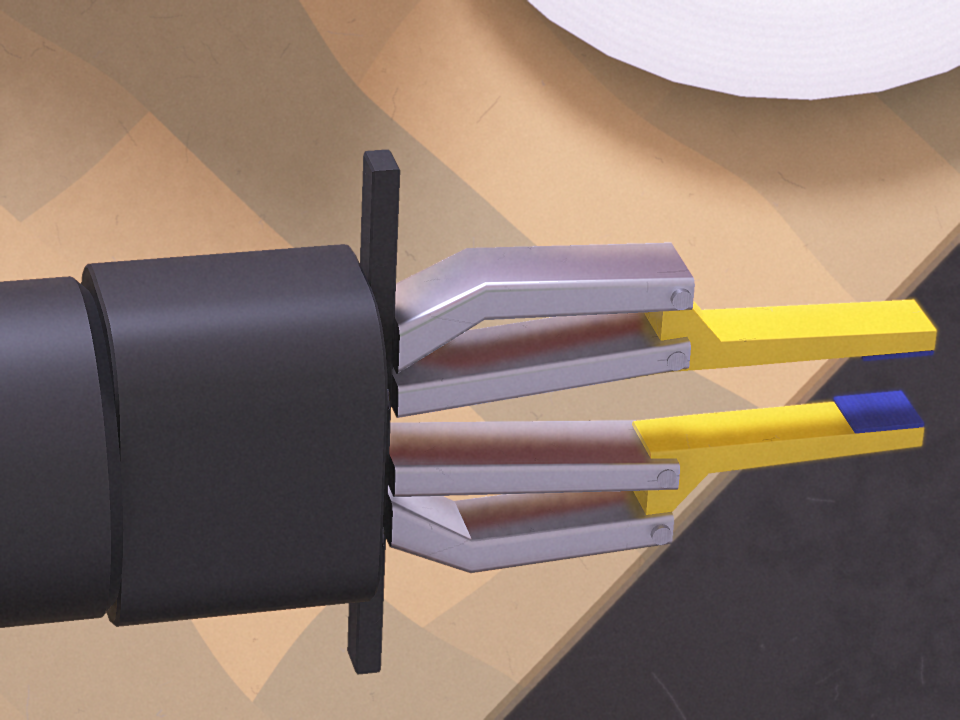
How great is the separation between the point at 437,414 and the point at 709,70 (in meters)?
0.126

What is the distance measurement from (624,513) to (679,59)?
25.1cm

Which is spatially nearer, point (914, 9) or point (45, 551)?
point (45, 551)

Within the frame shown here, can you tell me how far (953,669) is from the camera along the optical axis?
158.0cm

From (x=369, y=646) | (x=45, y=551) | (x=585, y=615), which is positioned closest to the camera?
(x=45, y=551)

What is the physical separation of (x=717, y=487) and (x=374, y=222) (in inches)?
11.27

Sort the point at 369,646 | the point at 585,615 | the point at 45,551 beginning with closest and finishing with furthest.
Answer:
the point at 45,551, the point at 369,646, the point at 585,615

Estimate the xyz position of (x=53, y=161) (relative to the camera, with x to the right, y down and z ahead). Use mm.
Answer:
(-124, -58, 982)

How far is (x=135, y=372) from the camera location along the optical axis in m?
0.689

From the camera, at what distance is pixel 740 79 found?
0.974 meters

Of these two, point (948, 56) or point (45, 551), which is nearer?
point (45, 551)

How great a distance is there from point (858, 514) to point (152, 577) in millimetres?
921

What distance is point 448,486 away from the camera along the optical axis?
0.736m

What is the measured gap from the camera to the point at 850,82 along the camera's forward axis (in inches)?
38.32

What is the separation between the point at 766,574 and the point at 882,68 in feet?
2.106

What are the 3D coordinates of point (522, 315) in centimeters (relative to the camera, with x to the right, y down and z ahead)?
(0.9, -0.9, 72.0)

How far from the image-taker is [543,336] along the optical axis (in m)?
0.737

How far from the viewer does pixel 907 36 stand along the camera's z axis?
979mm

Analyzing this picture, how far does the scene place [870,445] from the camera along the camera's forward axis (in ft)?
2.502

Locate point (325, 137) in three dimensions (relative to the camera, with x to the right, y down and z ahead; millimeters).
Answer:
(-45, -65, 985)

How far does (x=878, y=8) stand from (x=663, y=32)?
63 millimetres

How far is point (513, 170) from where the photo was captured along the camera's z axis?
0.983 metres
